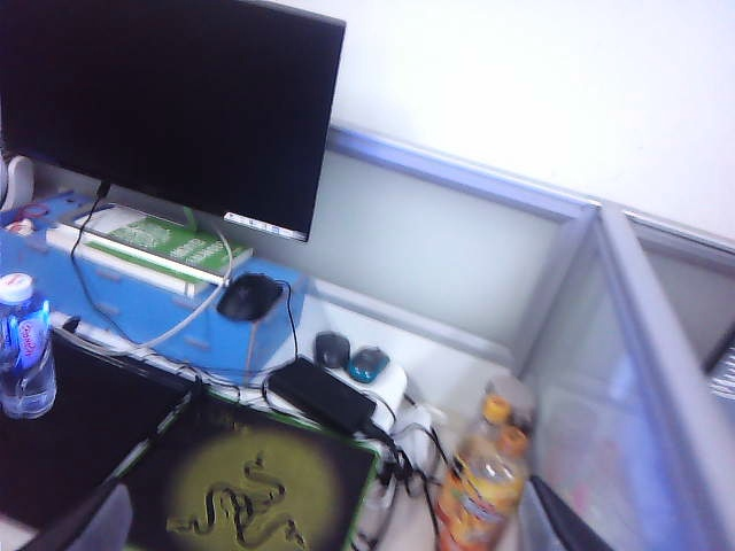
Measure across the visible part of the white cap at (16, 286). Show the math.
True size ≈ 3.4 cm
Edges: (16, 273), (16, 303)
Apparent size = 303 − 273 = 30 px
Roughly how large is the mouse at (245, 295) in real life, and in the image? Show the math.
True size ≈ 6.9 cm
Edges: (229, 283), (267, 312)
Apparent size = √((267 − 229)² + (312 − 283)²) = 48 px
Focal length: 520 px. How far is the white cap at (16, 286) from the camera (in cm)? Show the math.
Distance = focal length × true size / apparent size = 520 × 3.4 / 30 = 58.9 cm
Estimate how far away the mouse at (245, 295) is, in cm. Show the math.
Distance = focal length × true size / apparent size = 520 × 6.9 / 48 = 74.8 cm
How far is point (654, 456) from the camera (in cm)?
35.4
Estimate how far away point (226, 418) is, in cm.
74.4
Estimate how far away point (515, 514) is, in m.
0.630
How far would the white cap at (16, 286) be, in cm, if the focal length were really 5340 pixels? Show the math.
Distance = focal length × true size / apparent size = 5340 × 3.4 / 30 = 605.2 cm
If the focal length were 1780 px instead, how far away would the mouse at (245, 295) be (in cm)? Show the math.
Distance = focal length × true size / apparent size = 1780 × 6.9 / 48 = 255.9 cm
